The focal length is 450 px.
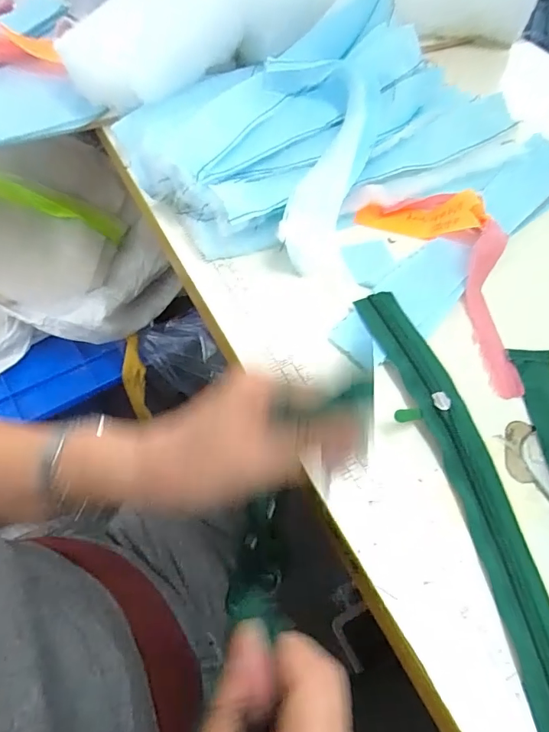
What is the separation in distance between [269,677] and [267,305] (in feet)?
0.80

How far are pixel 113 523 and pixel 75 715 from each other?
0.21 meters

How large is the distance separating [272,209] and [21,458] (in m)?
0.25

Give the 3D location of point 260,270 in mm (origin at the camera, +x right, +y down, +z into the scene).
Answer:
(-11, -76, 360)

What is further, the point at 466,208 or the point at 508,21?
the point at 508,21

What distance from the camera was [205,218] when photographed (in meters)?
0.37

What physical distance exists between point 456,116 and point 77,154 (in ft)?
1.58

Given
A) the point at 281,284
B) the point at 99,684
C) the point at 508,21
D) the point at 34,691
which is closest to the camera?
the point at 34,691

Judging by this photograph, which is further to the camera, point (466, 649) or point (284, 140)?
point (284, 140)

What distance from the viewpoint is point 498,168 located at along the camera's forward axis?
409 mm

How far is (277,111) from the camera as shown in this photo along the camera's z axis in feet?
1.34

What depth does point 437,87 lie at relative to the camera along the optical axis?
0.44 m

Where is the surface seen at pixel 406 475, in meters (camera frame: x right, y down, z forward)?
(0.081, 0.067, 0.276)

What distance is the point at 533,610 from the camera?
24.0 centimetres

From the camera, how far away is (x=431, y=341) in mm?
324

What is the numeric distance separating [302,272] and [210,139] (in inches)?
5.16

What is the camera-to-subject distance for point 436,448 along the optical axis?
0.28m

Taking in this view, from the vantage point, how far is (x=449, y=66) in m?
0.55

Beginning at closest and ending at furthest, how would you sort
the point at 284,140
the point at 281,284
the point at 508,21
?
the point at 281,284 < the point at 284,140 < the point at 508,21

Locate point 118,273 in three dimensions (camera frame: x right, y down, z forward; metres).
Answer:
(-0.203, -0.121, 0.586)

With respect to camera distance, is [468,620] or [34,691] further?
[468,620]

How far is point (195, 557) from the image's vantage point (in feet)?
1.32

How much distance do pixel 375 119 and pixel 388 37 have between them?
0.09m
